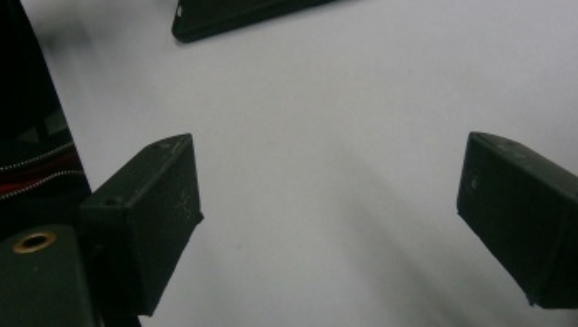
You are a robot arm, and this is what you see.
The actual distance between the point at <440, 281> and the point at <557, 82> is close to 4.6 inches.
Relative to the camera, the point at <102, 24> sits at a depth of 13.6 inches.
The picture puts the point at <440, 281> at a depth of 5.5 inches.
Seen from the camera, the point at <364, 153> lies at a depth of 7.2 inches.
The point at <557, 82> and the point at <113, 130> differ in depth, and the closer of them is the point at <557, 82>.
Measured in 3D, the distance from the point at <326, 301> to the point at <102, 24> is 13.1 inches.
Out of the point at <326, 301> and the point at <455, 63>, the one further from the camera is the point at <455, 63>.
